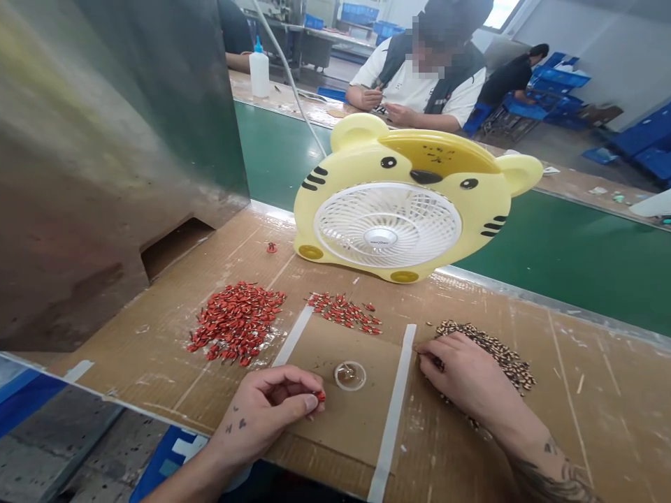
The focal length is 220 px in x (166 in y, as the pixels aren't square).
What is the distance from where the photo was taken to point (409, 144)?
19.1 cm

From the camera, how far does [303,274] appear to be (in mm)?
384

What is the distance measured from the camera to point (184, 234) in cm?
38.9

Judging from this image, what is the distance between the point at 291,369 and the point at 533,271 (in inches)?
48.61

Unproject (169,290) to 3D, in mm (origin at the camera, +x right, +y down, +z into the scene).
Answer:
(-253, 79, 325)

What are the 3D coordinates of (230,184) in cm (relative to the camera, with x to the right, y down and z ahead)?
(-18.0, -15.1, 36.6)

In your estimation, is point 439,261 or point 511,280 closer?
point 439,261

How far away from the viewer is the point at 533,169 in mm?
205

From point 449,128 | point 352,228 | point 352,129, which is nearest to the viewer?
point 352,129

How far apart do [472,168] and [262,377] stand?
34.1 cm

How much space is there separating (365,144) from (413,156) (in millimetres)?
47

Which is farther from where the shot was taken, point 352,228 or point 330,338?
point 330,338

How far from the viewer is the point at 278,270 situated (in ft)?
1.245

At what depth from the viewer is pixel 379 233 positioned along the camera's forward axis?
27.3cm

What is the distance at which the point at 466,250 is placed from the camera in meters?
0.297

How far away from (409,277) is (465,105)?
1.132m

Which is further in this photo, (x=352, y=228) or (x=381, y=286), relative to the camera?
(x=381, y=286)

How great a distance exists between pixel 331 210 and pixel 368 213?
0.045m

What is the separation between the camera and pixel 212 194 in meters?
0.335

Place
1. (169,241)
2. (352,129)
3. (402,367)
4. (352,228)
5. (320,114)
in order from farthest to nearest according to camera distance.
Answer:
(320,114), (169,241), (402,367), (352,228), (352,129)

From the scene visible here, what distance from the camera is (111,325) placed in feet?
0.932

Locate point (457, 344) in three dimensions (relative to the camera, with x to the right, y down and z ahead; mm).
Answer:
(158, 160, 291)

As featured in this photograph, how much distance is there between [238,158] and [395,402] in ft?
1.719
